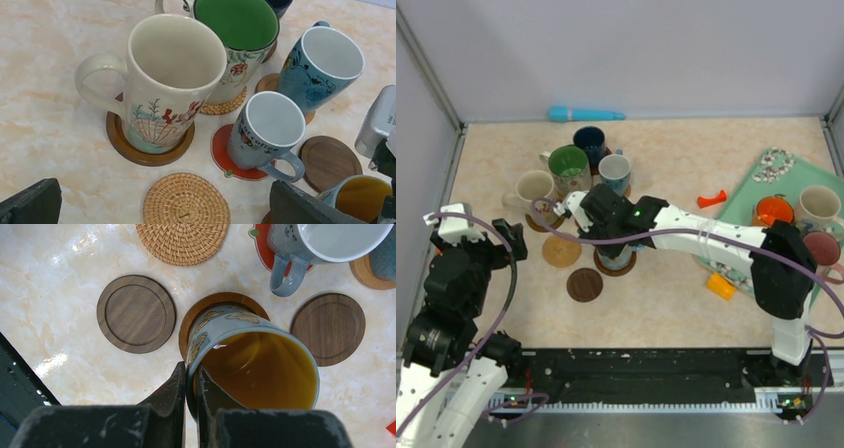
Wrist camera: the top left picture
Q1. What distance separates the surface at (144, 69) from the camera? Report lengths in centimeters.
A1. About 39 centimeters from the camera.

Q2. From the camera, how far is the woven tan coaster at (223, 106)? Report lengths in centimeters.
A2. 50 centimeters or so.

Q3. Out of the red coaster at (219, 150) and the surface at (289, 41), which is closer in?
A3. The red coaster at (219, 150) is closer.

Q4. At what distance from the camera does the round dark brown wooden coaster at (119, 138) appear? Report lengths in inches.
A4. That's 17 inches.

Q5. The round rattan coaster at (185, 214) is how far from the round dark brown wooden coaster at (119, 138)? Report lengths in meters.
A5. approx 0.12 meters

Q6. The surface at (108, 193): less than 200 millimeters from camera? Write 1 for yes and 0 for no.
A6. 0

